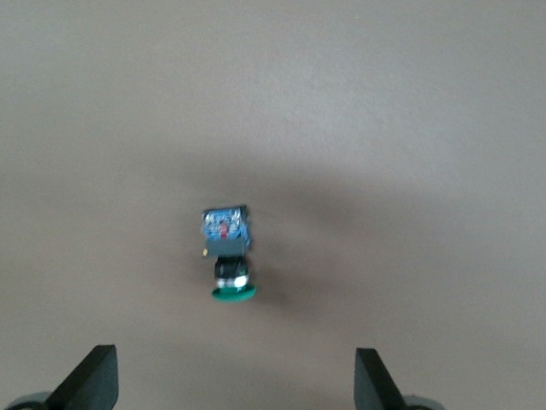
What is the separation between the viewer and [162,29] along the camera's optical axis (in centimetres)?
34.1

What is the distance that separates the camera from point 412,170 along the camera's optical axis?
0.336m

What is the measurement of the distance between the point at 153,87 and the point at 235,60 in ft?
0.247

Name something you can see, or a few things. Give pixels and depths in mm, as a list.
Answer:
- button (227, 245): 337 mm

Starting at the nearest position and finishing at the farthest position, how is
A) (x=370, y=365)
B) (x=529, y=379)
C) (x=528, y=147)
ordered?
(x=370, y=365)
(x=528, y=147)
(x=529, y=379)

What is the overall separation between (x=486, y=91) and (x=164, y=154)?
271 millimetres

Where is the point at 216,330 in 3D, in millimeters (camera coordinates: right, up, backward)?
(-53, -118, -379)

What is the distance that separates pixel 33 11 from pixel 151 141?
6.06 inches

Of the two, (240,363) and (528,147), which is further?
(240,363)

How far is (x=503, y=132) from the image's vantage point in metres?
0.323

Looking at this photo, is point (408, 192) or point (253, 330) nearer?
point (408, 192)

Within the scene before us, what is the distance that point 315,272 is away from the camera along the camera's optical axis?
35.9cm

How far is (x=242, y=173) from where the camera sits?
353 mm

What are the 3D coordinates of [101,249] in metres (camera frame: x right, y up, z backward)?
(-0.163, -0.042, -0.380)

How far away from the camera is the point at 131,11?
34.2cm

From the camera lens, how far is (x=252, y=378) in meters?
0.382

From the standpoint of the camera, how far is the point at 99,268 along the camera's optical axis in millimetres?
383

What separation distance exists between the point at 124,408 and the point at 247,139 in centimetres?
29.9
